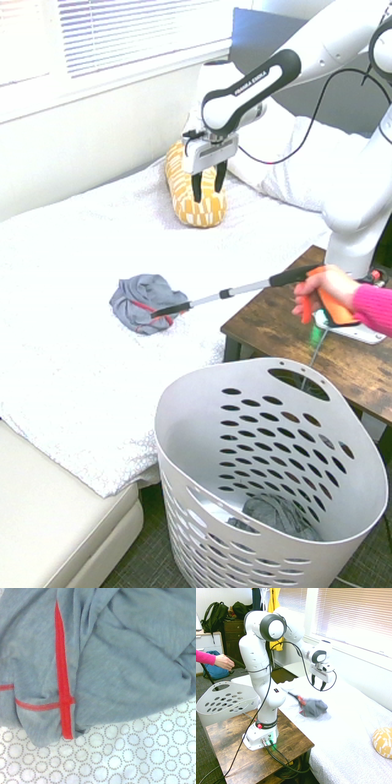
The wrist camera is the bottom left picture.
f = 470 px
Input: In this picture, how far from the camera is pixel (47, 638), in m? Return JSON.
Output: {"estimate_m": 0.415}
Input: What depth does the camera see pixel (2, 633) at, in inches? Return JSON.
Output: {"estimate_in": 16.8}
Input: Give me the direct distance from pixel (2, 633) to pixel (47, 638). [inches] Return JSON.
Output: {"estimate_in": 1.6}
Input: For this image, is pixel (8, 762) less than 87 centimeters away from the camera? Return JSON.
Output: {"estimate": true}
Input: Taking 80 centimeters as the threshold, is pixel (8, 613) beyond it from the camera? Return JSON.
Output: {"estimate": false}
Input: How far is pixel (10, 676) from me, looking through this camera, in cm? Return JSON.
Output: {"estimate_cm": 42.8}
